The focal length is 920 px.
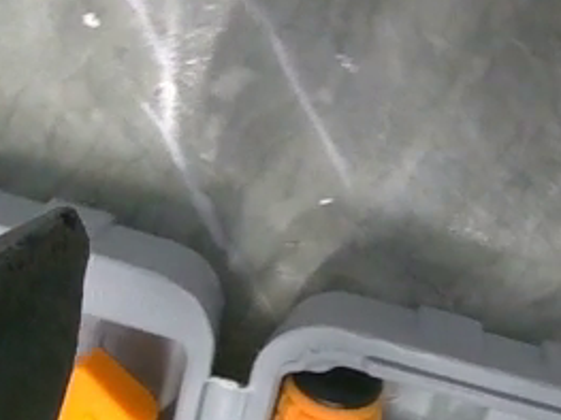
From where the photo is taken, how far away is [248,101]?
0.597 feet

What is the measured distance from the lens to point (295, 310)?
184 millimetres

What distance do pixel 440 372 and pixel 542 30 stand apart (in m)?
0.07

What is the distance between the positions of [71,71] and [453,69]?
7.5cm

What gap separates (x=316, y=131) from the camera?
182mm

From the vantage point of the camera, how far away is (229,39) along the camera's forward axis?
0.18 m

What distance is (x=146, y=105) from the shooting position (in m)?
0.19

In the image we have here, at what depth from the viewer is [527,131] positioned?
0.17m

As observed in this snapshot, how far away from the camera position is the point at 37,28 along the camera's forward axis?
0.18 metres

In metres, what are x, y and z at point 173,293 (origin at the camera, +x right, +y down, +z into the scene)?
(-0.019, 0.015, 0.178)

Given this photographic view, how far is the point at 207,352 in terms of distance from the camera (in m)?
0.18

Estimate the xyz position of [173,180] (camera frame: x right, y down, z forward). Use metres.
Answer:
(-0.021, -0.006, 0.193)

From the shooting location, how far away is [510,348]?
0.18 m

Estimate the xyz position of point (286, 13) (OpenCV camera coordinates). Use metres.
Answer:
(0.002, -0.037, 0.173)
